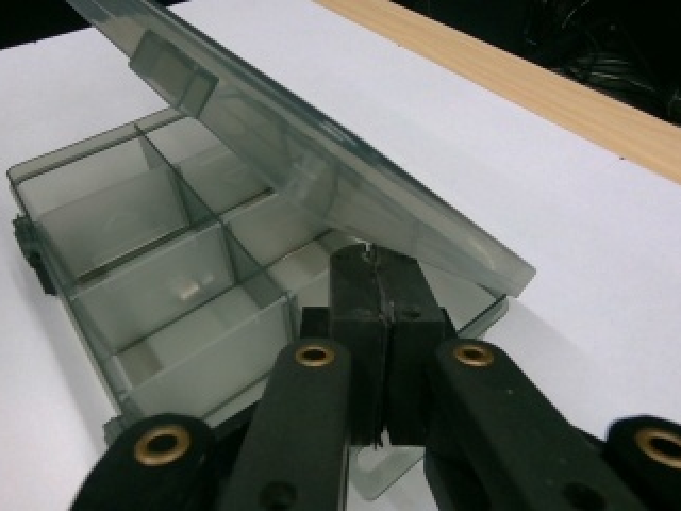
Question: Work out how far the spot at (418, 84) is from the camera's viewpoint. Answer in inches. Roughly is fine.
Answer: 14

Question: So how far away from us is the spot at (662, 245) in this picture (inches)? Roughly is fine.
Answer: 9

Question: What depth would a depth sensor at the camera report for the spot at (469, 124) (inches)? Roughly is fine.
Answer: 12

